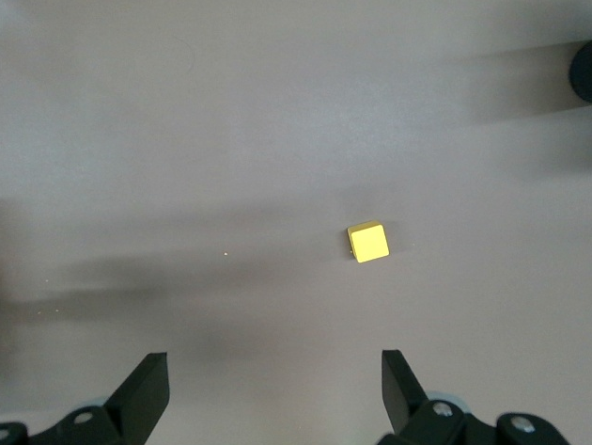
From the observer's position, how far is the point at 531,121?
561 mm

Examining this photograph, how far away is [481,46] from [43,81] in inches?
26.79

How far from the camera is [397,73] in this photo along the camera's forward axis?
55.6 cm

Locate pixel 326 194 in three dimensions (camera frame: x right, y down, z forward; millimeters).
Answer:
(49, -45, 588)

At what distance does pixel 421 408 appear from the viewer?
0.11m

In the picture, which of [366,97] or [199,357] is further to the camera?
[199,357]

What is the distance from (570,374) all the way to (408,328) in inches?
11.83

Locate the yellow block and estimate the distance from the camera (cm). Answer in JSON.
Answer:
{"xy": [369, 243], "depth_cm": 55.3}

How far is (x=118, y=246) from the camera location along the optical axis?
2.001ft

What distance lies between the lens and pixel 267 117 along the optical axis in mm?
571

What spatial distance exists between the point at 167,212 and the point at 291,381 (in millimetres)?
363

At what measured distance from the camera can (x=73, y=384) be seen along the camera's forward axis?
2.134ft

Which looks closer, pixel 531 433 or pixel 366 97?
pixel 531 433

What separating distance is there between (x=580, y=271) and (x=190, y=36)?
735 mm

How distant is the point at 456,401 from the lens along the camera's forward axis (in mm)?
636

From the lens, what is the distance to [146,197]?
1.955ft

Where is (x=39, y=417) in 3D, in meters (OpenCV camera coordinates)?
(-0.469, 0.356, 0.661)
